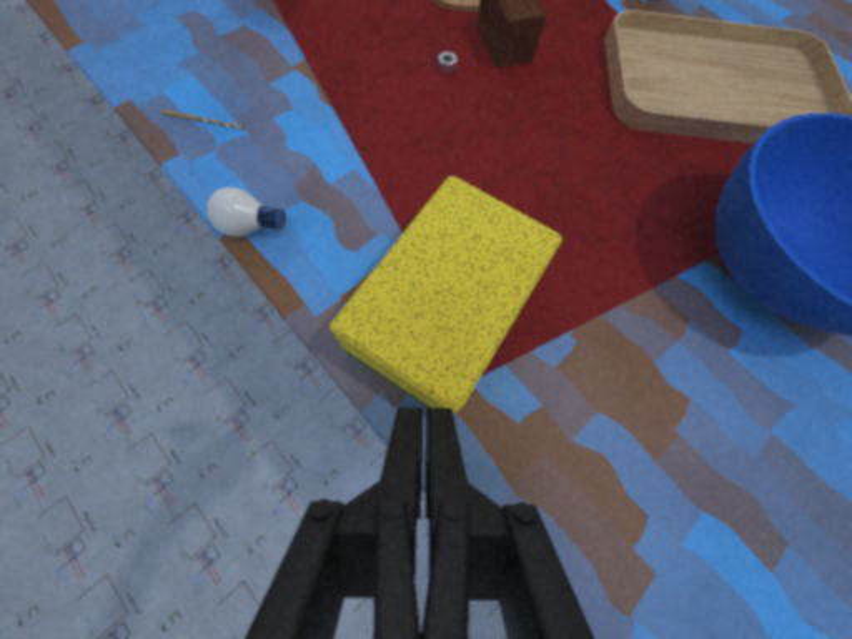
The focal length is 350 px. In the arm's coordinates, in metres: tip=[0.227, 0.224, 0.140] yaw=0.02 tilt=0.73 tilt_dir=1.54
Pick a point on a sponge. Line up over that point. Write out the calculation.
Sponge: at (446, 295)
Spot straight below the gripper: (418, 437)
Gap right in the image: about 0.010 m
Gap up in the image: about 0.061 m
Image right, in the arm's axes = (cos(yaw), sin(yaw)) = (cos(0.02), sin(0.02)) = (1.000, 0.020)
Image up, in the arm's axes = (-sin(yaw), cos(yaw)) = (-0.020, 1.000)
Move = gap right * image right + gap up * image up = 0.010 * (1.000, 0.020) + 0.061 * (-0.020, 1.000) = (0.009, 0.061) m
Target = tip + move = (0.227, 0.224) + (0.009, 0.061) = (0.236, 0.285) m
Length of the move = sqrt(0.009^2 + 0.061^2) = 0.062 m
Lined up before moving (within 0.02 m)? 0.062 >= 0.02, so no
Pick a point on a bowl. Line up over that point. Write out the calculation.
Bowl: at (801, 215)
Spot straight below the gripper: (418, 437)
Gap right in the image: about 0.244 m
Gap up in the image: about 0.139 m
Image right, in the arm's axes = (cos(yaw), sin(yaw)) = (cos(0.02), sin(0.02)) = (1.000, 0.020)
Image up, in the arm's axes = (-sin(yaw), cos(yaw)) = (-0.020, 1.000)
Move = gap right * image right + gap up * image up = 0.244 * (1.000, 0.020) + 0.139 * (-0.020, 1.000) = (0.241, 0.144) m
Target = tip + move = (0.227, 0.224) + (0.241, 0.144) = (0.468, 0.368) m
Length of the move = sqrt(0.241^2 + 0.144^2) = 0.281 m
Lined up before moving (within 0.02 m)? 0.281 >= 0.02, so no
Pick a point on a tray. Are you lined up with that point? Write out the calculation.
Tray: at (718, 75)
Spot straight below the gripper: (418, 437)
Gap right in the image: about 0.231 m
Gap up in the image: about 0.274 m
Image right, in the arm's axes = (cos(yaw), sin(yaw)) = (cos(0.02), sin(0.02)) = (1.000, 0.020)
Image up, in the arm's axes = (-sin(yaw), cos(yaw)) = (-0.020, 1.000)
Move = gap right * image right + gap up * image up = 0.231 * (1.000, 0.020) + 0.274 * (-0.020, 1.000) = (0.226, 0.279) m
Target = tip + move = (0.227, 0.224) + (0.226, 0.279) = (0.453, 0.503) m
Length of the move = sqrt(0.226^2 + 0.279^2) = 0.359 m
Lined up (within 0.02 m)? 0.359 >= 0.02, so no
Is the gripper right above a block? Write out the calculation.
Block: at (511, 30)
Spot straight below the gripper: (418, 437)
Gap right in the image: about 0.059 m
Gap up in the image: about 0.272 m
Image right, in the arm's axes = (cos(yaw), sin(yaw)) = (cos(0.02), sin(0.02)) = (1.000, 0.020)
Image up, in the arm's axes = (-sin(yaw), cos(yaw)) = (-0.020, 1.000)
Move = gap right * image right + gap up * image up = 0.059 * (1.000, 0.020) + 0.272 * (-0.020, 1.000) = (0.054, 0.273) m
Target = tip + move = (0.227, 0.224) + (0.054, 0.273) = (0.281, 0.497) m
Length of the move = sqrt(0.054^2 + 0.273^2) = 0.278 m
Lined up (within 0.02 m)? 0.278 >= 0.02, so no
